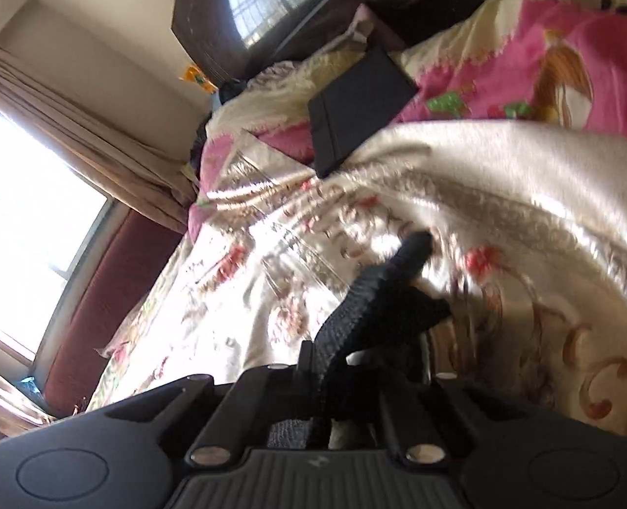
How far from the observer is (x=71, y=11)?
163.2 cm

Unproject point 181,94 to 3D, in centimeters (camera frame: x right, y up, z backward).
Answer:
(-86.1, 105.1, -213.2)

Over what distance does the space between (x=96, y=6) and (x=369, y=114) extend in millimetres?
2172

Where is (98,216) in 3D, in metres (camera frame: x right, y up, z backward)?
(-1.435, 0.264, -2.142)

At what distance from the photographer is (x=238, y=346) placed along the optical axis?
442 mm

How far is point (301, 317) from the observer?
0.331 meters

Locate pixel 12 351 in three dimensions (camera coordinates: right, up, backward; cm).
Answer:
(-217.5, -68.4, -190.4)

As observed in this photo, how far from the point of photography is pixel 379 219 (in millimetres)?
309

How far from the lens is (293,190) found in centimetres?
51.9

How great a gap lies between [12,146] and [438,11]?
9.127 ft

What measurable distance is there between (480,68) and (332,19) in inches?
20.58

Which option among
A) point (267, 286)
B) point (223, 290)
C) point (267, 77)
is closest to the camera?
point (267, 286)

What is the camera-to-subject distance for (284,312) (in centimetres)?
36.3

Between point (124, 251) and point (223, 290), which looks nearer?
point (223, 290)

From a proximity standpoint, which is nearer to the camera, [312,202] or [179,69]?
[312,202]

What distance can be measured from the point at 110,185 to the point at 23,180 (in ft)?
2.741

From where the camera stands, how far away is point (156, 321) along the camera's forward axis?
854mm

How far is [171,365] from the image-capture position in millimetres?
625

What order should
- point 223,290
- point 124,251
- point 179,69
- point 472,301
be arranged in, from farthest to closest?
point 124,251
point 179,69
point 223,290
point 472,301

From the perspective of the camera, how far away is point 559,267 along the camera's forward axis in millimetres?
138

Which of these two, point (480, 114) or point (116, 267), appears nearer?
point (480, 114)

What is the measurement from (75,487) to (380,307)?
0.078 m

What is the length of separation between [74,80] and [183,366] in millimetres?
2254
